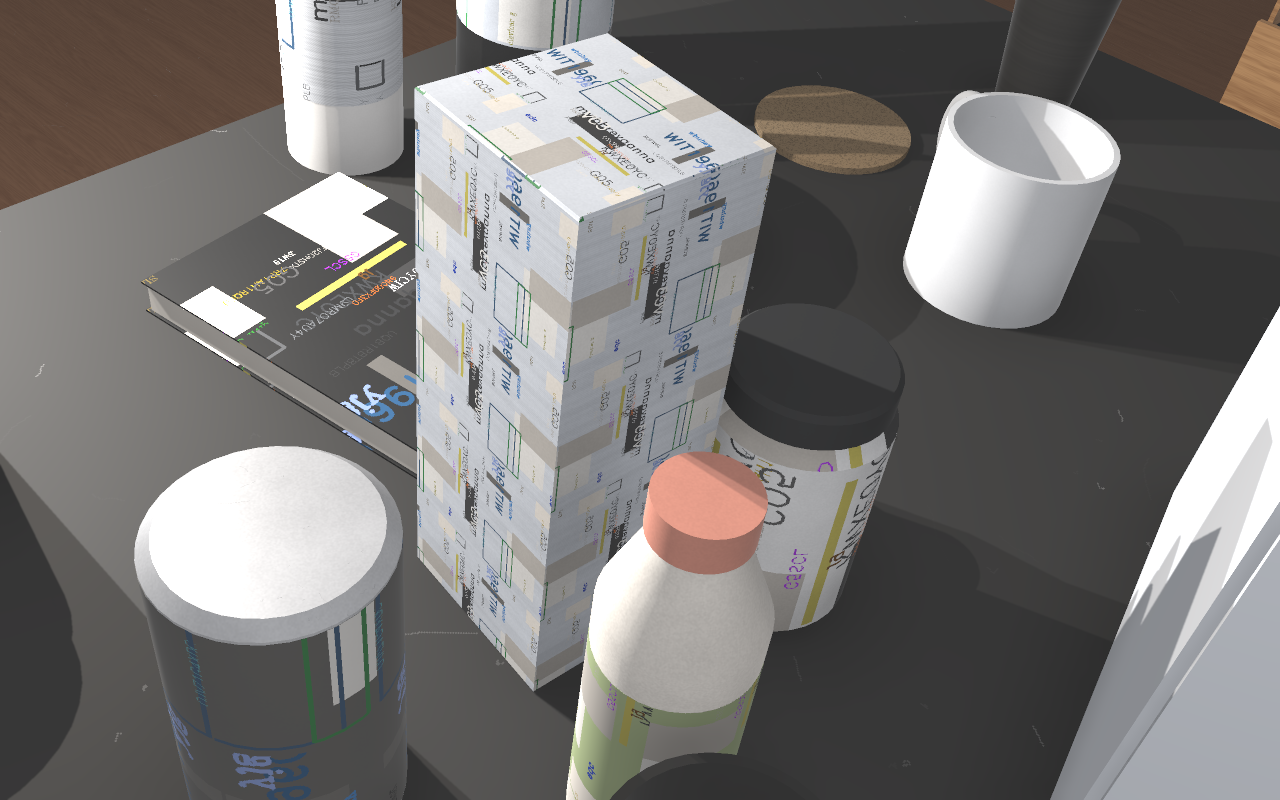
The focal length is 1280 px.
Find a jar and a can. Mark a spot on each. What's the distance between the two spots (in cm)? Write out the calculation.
Jar: pixel (810, 443), depth ≈ 40.4 cm
Can: pixel (280, 626), depth ≈ 30.5 cm
Difference across the image ≈ 14.5 cm
Depth difference = 40.4 - 30.5 = 9.9 cm
Straight-line distance = √(difference across the image² + depth difference²) = √(14.5² + 9.9²) = 17.6 cm
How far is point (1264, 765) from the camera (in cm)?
30.2
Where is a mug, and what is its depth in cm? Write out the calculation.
Pixel: (1003, 218)
Edges: (956, 317), (1048, 100)
Apparent span = √((1048 - 956)² + (317 - 100)²) = 236 px
Physical span ≈ 11.6 cm
Distance from the camera = focal length · physical span / apparent span = 1280 · 11.6 / 236 = 62.9 cm
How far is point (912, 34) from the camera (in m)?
0.853
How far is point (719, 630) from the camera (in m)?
0.327
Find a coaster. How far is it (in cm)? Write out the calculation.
Pixel: (832, 129)
Edges: (755, 114), (909, 145)
Apparent span = √((909 - 755)² + (145 - 114)²) = 157 px
Physical span ≈ 9.0 cm
Distance from the camera = focal length · physical span / apparent span = 1280 · 9.0 / 157 = 73.4 cm
